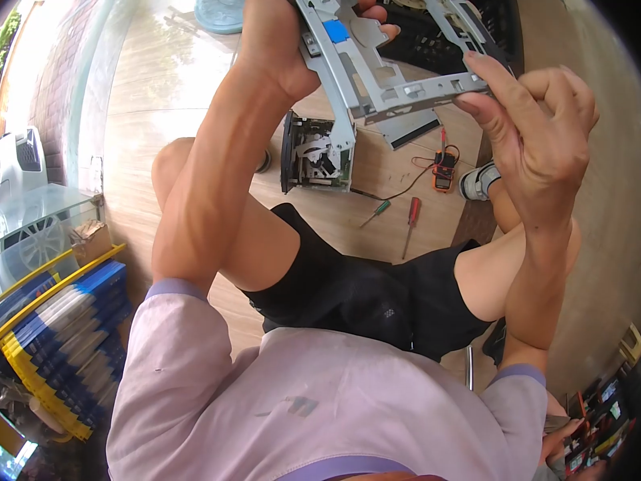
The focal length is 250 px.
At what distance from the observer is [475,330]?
39.7cm

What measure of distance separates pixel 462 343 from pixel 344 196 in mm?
492

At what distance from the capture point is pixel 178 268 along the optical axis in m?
0.215

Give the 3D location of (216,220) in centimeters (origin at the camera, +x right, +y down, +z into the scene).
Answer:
(-9.3, -1.8, 20.6)

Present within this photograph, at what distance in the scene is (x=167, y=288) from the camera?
214 mm

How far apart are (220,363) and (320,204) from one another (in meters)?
0.551

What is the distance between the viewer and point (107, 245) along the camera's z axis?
76.3 cm

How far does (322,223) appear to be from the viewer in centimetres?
73.4

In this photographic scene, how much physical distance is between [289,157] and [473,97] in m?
0.527

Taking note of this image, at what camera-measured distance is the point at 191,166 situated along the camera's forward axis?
0.589 feet

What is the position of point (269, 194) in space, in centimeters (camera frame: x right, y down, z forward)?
(-14.6, -13.6, 69.8)

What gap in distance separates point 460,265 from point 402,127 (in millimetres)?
424

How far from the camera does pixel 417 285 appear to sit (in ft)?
1.355

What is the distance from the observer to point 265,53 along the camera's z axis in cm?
12.9

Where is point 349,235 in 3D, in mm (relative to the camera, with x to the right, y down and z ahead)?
(89, -16, 744)

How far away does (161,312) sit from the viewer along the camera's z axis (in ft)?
0.623
